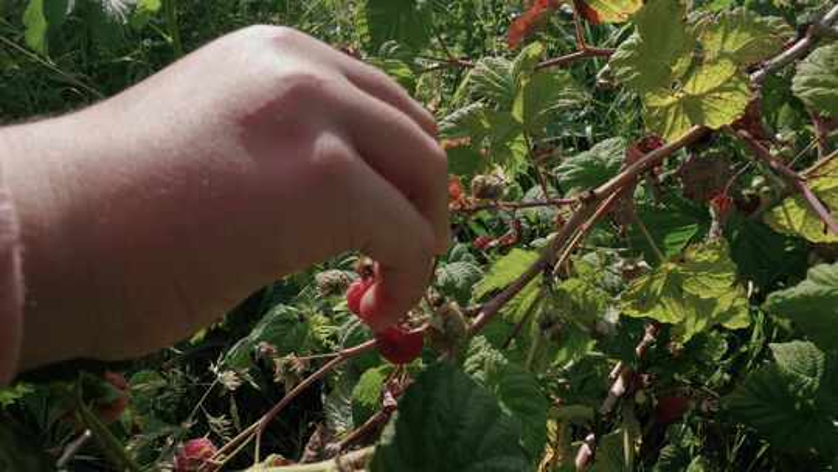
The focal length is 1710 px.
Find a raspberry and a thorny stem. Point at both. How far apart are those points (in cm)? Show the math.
Raspberry: pixel (115, 402), depth ≈ 62.0 cm
Thorny stem: pixel (520, 205), depth ≈ 66.9 cm
Gap across the image ≈ 16.7 cm
Depth gap = 66.9 - 62.0 = 4.9 cm
Straight-line distance = sqrt(gap across the image^2 + depth gap^2) = sqrt(16.7^2 + 4.9^2) = 17.4 cm
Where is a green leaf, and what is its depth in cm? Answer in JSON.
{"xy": [691, 292], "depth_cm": 65.1}
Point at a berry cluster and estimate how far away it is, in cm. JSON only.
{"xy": [387, 337], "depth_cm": 60.5}
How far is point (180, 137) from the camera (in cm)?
50.1
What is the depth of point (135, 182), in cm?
49.6
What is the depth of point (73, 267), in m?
0.492
